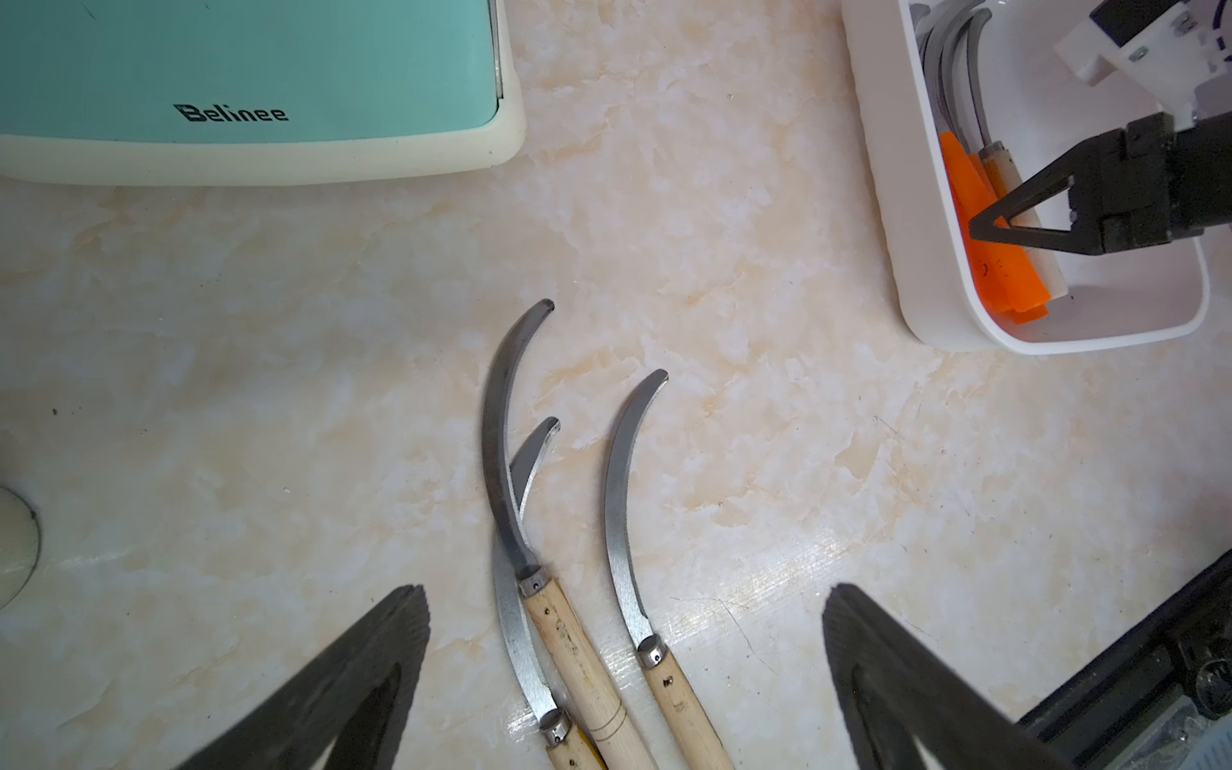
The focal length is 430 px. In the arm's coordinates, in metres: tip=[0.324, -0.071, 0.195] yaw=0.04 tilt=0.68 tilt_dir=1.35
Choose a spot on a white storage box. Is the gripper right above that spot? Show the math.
White storage box: at (894, 199)
Spot straight below the gripper: (561, 509)
Offset right in the image: about 0.250 m
Offset up in the image: about 0.214 m
Image right, in the arm's axes = (cos(yaw), sin(yaw)) = (cos(0.04), sin(0.04)) = (0.999, 0.040)
Image up, in the arm's axes = (-sin(yaw), cos(yaw)) = (-0.040, 0.999)
Move = offset right * image right + offset up * image up = 0.250 * (0.999, 0.040) + 0.214 * (-0.040, 0.999) = (0.241, 0.224) m
Goal = tip + move = (0.324, -0.071) + (0.241, 0.224) = (0.565, 0.153) m
Distance to move = sqrt(0.241^2 + 0.224^2) = 0.329 m
Lined up (within 0.02 m)? 0.329 >= 0.02, so no
